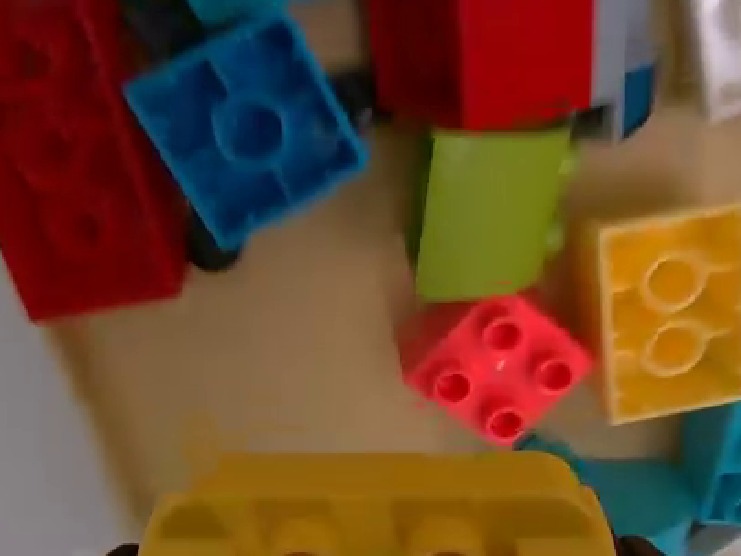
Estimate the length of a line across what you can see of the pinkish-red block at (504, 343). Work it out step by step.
True span ≈ 3.1 cm
Endpoints: (442, 406), (539, 309)
Span in pixels = √((539 - 442)² + (406 - 309)²) = 137 px
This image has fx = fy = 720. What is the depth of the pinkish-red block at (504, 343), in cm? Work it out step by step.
Distance from the camera = focal length × true span / span in pixels = 720 × 3.1 / 137 = 16.3 cm
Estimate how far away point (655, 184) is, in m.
0.164
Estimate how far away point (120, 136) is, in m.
0.133
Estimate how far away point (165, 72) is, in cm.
12.2
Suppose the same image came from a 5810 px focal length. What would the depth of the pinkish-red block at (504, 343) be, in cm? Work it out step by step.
Distance from the camera = focal length × true span / span in pixels = 5810 × 3.1 / 137 = 131.5 cm
